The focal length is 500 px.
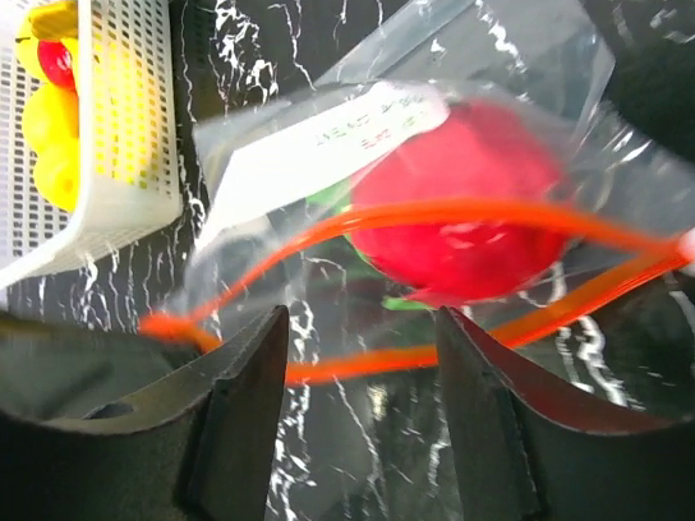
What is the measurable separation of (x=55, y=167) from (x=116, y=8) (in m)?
0.153

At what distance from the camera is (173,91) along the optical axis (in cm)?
48.0

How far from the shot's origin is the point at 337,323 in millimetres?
336

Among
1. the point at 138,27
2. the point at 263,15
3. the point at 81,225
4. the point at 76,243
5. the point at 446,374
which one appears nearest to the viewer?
the point at 446,374

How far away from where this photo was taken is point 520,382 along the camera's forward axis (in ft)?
0.292

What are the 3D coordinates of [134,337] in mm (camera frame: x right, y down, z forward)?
(-87, 32, 209)

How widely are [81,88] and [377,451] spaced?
33.3 centimetres

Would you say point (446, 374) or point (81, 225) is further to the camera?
point (81, 225)

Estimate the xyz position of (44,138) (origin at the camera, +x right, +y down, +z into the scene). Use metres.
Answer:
(-0.309, -0.125, 0.516)

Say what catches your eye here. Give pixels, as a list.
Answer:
- pink-red dragon fruit (470, 259)

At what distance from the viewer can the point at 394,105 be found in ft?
0.642

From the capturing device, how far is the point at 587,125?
0.813 feet

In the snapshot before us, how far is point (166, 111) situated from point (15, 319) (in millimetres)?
305

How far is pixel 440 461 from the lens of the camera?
0.281 meters

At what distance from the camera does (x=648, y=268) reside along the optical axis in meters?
0.224

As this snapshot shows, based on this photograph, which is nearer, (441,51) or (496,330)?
(496,330)

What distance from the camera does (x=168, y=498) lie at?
0.206 feet

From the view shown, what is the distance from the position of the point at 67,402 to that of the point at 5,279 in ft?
0.980
